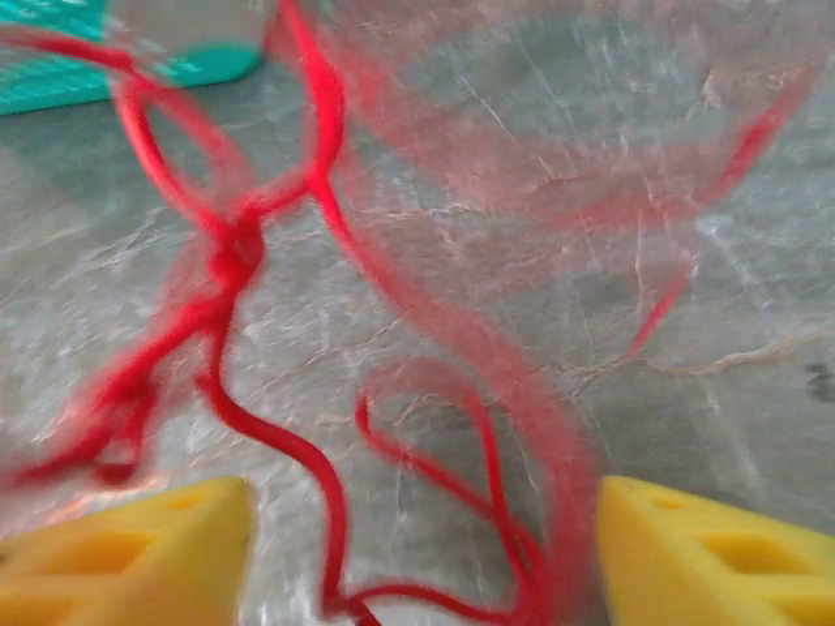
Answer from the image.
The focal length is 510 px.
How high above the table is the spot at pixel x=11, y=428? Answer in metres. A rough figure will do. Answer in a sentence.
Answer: It's 0.00 meters up.
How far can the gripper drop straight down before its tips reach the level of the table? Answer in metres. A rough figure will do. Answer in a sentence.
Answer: I'd estimate 0.03 meters.
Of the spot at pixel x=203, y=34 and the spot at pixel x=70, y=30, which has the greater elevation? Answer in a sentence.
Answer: The spot at pixel x=70, y=30 is higher.
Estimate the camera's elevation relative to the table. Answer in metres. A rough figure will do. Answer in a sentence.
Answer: The camera is at 0.13 meters.
